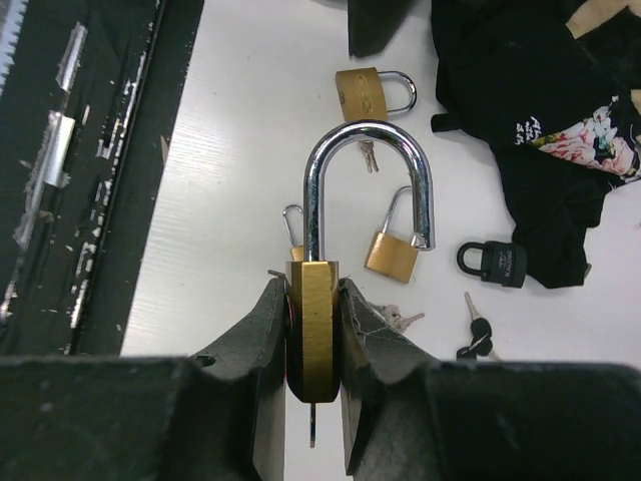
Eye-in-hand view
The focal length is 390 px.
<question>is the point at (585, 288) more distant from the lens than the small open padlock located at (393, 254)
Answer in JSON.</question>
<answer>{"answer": true}</answer>
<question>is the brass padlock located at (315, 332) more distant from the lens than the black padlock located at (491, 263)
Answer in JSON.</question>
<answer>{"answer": false}</answer>
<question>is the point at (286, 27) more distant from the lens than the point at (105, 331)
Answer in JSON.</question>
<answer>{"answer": true}</answer>
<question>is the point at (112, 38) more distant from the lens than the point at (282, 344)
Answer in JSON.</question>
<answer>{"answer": true}</answer>
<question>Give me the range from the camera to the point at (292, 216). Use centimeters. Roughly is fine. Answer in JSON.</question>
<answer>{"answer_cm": 44}</answer>
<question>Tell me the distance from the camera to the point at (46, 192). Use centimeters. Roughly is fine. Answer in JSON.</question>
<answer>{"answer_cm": 38}</answer>
